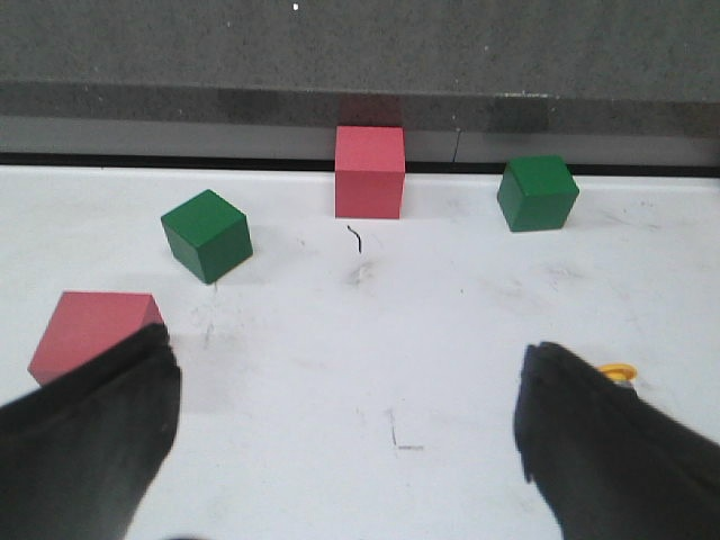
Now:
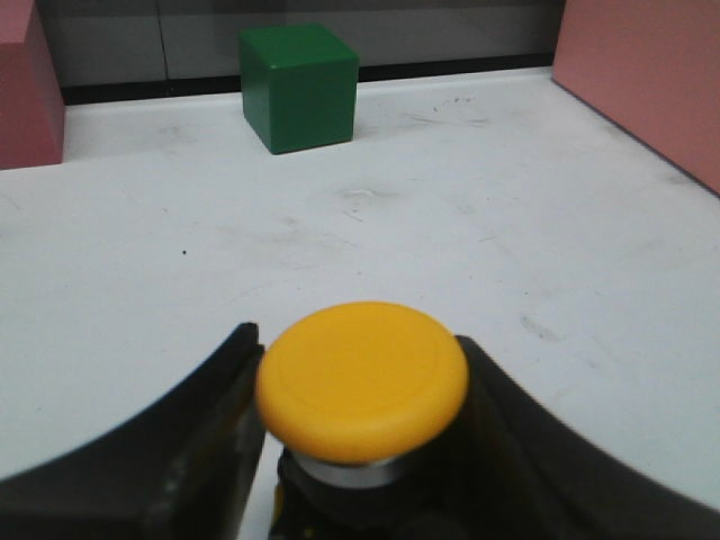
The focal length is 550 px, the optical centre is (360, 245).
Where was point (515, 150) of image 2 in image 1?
[673, 255]
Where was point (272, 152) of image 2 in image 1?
[511, 230]
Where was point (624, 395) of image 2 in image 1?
hidden
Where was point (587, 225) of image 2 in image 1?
[701, 325]
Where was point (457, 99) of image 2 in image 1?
[643, 202]
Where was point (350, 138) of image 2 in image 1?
[561, 227]
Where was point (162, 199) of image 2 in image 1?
[450, 254]
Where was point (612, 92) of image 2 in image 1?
out of view
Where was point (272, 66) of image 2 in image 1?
[526, 194]
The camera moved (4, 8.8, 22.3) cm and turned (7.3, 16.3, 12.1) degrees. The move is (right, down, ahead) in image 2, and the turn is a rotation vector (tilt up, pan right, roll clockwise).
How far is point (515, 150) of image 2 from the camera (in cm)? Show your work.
In image 1: (673, 255)
Lens distortion: small
With the camera's turn undone = (673, 255) rotated by (-7.3, -16.3, -12.1) degrees = (495, 277)
Shift in y = 277 - 150 = 127 px
Pixels from centre = 277 - 245 = 32 px
Depth = (focal length * move down - pixels from centre * move ahead) / shift = (550 * 8.8 - 32 * 22.3) / 127 = (4840 - 713.6) / 127 = 4126.4 / 127 = 32.5 cm
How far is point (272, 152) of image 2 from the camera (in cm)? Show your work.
In image 1: (511, 230)
Lens distortion: small
With the camera's turn undone = (511, 230) rotated by (-7.3, -16.3, -12.1) degrees = (353, 285)
Shift in y = 285 - 152 = 133 px
Pixels from centre = 285 - 245 = 40 px
Depth = (focal length * move down - pixels from centre * move ahead) / shift = (550 * 8.8 - 40 * 22.3) / 133 = (4840 - 892) / 133 = 3948 / 133 = 29.7 cm
